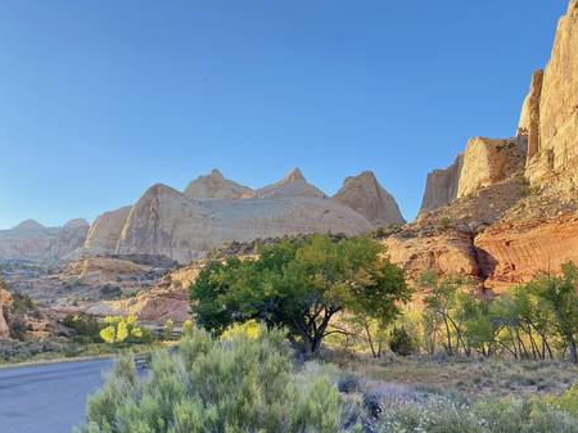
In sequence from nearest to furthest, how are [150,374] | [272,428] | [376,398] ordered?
[272,428], [150,374], [376,398]

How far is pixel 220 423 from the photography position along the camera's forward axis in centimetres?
490

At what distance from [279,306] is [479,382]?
10.8m

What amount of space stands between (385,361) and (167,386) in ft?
94.0

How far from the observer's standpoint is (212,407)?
471 cm

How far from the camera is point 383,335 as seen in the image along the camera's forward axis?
4918 centimetres

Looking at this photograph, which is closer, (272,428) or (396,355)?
(272,428)

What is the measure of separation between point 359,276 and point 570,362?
17023mm

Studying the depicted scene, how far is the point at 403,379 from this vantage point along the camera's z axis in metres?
20.9

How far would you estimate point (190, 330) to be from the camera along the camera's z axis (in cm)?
731

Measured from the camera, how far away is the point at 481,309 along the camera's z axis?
48359 mm

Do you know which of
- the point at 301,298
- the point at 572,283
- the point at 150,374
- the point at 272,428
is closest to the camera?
the point at 272,428

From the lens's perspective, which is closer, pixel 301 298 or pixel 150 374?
pixel 150 374

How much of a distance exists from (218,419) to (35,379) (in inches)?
802

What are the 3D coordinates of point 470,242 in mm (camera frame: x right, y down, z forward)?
(23975, 3354, 66975)

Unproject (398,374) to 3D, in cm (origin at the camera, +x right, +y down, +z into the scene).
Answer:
(495, 707, 2321)

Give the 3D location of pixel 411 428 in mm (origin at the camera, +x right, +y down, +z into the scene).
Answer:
(1722, 2958, 7270)

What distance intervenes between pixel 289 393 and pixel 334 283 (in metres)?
23.0

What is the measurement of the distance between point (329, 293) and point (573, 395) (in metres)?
16.7

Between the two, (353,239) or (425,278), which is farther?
(425,278)

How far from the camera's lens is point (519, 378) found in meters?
23.3

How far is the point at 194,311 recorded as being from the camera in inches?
1354

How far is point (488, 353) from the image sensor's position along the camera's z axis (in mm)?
45953
